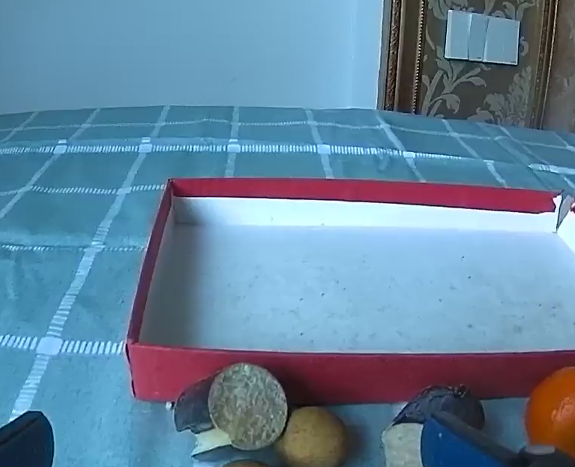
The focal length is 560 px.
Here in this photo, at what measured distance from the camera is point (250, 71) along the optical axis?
0.92 m

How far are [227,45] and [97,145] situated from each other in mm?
412

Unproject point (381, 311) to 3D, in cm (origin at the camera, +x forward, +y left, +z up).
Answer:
(31.3, -5.4, -4.4)

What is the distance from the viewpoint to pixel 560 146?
2.208 feet

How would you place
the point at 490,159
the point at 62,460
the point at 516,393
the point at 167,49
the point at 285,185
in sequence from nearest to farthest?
1. the point at 62,460
2. the point at 516,393
3. the point at 285,185
4. the point at 490,159
5. the point at 167,49

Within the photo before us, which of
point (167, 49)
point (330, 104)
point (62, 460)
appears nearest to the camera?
point (62, 460)

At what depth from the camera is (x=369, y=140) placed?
0.61m

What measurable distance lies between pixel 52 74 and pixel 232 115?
35.0 centimetres

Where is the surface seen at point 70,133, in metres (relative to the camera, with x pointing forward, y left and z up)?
(0.601, 0.246, 0.118)

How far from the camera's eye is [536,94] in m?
1.04

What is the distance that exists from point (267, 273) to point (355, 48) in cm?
71.9

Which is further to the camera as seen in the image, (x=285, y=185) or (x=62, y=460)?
(x=285, y=185)

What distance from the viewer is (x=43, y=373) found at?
0.25m

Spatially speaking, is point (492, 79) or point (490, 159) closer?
point (490, 159)

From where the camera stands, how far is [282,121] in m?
0.65

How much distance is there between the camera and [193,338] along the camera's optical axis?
28.1cm

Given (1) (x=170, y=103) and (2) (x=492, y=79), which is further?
(2) (x=492, y=79)

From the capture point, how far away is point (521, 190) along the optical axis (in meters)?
0.41

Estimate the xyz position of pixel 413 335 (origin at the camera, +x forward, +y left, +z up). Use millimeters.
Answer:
(296, -69, -54)

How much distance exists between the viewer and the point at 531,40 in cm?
98.2

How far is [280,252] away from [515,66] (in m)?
0.85

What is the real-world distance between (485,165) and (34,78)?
0.68 m

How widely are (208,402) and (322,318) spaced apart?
119 mm
